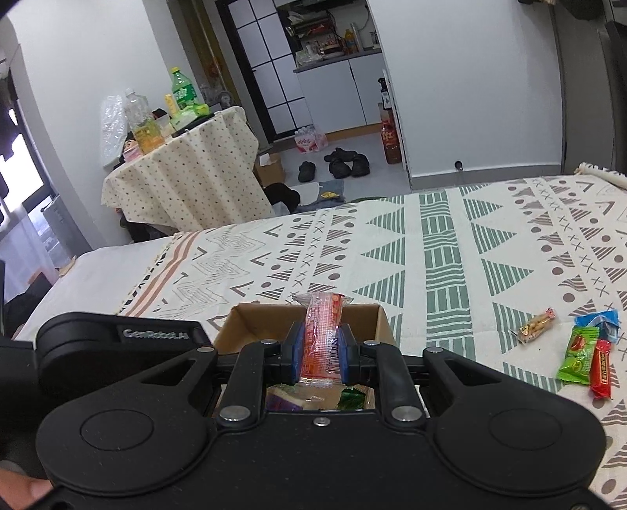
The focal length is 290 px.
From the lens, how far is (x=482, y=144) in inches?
49.16

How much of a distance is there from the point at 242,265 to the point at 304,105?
2831 millimetres

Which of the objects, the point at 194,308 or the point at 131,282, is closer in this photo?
the point at 194,308

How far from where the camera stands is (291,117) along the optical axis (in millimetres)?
2977

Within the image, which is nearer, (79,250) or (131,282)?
(131,282)

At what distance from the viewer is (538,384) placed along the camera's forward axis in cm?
20.7

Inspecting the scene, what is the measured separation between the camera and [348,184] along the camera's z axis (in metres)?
1.75

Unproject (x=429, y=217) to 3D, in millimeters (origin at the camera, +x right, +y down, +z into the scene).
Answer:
(185, -70, 478)

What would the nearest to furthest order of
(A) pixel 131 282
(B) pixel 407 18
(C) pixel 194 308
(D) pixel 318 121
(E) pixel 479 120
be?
(C) pixel 194 308 → (A) pixel 131 282 → (B) pixel 407 18 → (E) pixel 479 120 → (D) pixel 318 121

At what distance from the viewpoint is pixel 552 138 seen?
108.4cm

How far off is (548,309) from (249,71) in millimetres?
3389

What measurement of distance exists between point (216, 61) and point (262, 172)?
179.6 cm

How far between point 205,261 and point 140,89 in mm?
1517

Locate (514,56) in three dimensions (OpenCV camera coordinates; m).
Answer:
(0.903, -0.947, 0.897)

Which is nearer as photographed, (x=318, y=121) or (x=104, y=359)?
(x=104, y=359)

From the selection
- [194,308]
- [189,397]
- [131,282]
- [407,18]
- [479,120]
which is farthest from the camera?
[479,120]

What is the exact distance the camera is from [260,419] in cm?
5.5

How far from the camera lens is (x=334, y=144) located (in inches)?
97.41

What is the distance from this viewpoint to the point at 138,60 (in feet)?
3.88

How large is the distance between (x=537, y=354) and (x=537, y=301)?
2.91 inches

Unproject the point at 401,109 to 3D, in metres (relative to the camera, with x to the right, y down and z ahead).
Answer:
(0.385, -0.719, 1.249)

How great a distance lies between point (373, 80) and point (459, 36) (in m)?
1.34

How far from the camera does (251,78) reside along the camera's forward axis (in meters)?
2.74
